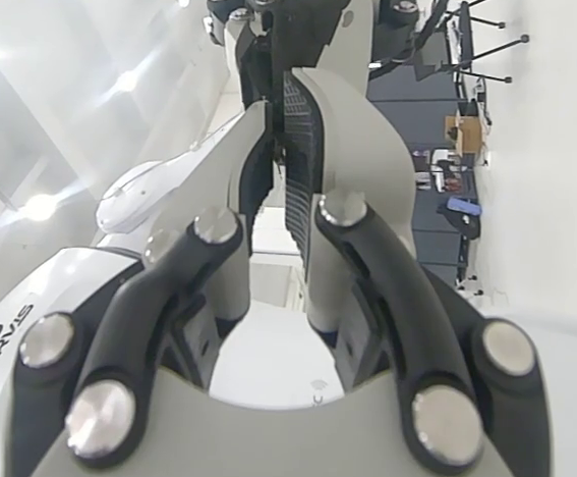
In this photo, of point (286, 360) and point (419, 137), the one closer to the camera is point (286, 360).
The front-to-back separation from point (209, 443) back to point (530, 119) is 2993 millimetres.
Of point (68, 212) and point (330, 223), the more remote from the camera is point (68, 212).
